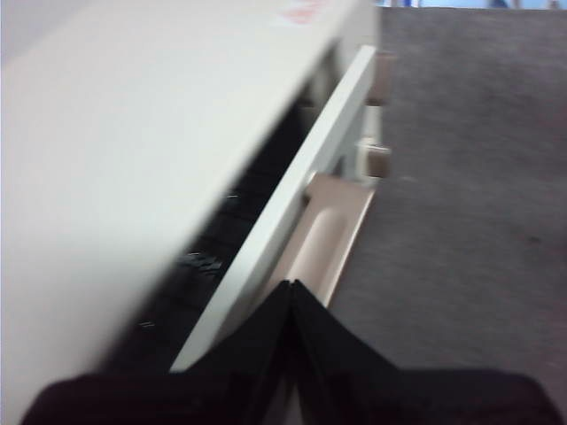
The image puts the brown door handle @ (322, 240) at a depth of 0.149 metres.
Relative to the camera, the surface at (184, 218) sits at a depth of 0.146 metres.
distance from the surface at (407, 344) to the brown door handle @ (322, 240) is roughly 0.194 metres
